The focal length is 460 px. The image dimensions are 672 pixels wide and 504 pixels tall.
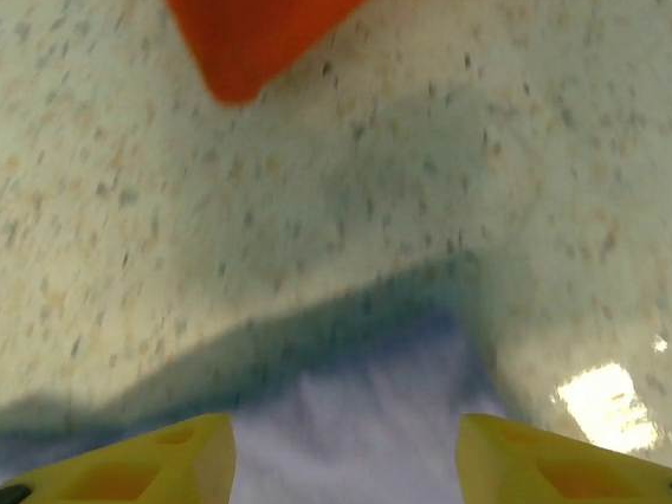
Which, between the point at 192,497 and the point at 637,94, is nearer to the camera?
the point at 192,497

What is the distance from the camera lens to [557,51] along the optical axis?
0.312 feet

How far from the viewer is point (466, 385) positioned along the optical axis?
0.11 metres

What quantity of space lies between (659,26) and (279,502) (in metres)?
0.14

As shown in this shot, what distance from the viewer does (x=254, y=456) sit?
0.12 meters

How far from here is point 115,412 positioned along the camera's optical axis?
0.427 ft

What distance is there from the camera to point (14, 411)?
5.34 inches

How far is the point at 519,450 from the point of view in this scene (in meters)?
0.07

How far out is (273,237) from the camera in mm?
112

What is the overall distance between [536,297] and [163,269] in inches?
3.59

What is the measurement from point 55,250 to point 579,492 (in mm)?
130

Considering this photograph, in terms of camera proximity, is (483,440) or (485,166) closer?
(483,440)

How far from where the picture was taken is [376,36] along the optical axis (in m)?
0.10

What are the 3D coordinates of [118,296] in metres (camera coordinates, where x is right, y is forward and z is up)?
(-0.058, 0.122, -0.012)

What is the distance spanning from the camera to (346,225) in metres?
0.11

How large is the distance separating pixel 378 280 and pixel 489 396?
40 mm

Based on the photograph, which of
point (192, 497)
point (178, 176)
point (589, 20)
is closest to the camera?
point (192, 497)

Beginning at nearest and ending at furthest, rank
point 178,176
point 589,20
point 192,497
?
1. point 192,497
2. point 589,20
3. point 178,176

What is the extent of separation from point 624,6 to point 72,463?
0.421 ft

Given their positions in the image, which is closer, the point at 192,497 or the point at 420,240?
the point at 192,497

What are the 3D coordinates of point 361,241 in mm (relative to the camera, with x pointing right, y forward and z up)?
(6, 109, 2)

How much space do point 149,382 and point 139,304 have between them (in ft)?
0.07

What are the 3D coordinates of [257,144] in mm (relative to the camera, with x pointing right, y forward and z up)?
(-18, 109, 25)
